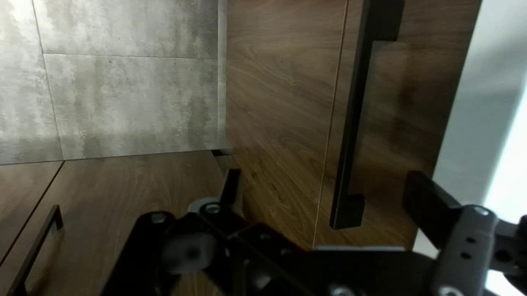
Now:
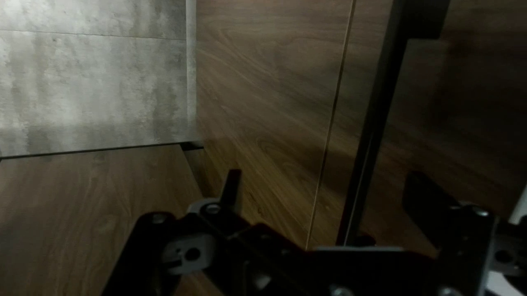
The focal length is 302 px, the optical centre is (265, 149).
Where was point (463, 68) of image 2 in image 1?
[412, 59]
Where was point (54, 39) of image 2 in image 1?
[110, 61]
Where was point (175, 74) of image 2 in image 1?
[207, 89]
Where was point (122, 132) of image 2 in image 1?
[162, 140]
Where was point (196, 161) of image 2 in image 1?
[225, 164]
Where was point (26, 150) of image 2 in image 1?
[82, 155]
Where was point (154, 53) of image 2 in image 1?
[190, 70]
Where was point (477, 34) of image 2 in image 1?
[418, 36]
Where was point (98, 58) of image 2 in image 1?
[144, 76]
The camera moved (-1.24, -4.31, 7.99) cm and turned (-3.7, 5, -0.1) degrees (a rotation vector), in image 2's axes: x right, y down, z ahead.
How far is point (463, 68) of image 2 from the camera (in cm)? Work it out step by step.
Same point in image 1: (412, 59)
Lens distortion: small
With the camera's turn undone = (412, 59) rotated by (3.7, -5, 0.1) degrees = (384, 41)
Parallax in x = 384 - 463 = -79 px
Pixels from centre = 384 - 265 = 119 px
Depth = (focal length × move right - pixels from centre × move ahead) / parallax = (302 × (-1.24) - 119 × 7.99) / (-79) = (-374.48 - 950.81) / (-79) = -1325.29 / (-79) = 16.8 cm
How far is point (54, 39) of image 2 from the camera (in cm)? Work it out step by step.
Same point in image 1: (110, 61)
Lens distortion: small
With the camera's turn undone = (110, 61) rotated by (3.7, -5, 0.1) degrees = (71, 34)
Parallax in x = 71 - 54 = 17 px
Pixels from centre = 71 - 265 = -194 px
Depth = (focal length × move right - pixels from centre × move ahead) / parallax = (302 × (-1.24) - (-194) × 7.99) / 17 = (-374.48 - (-1550.06)) / 17 = 1175.58 / 17 = 69.2 cm
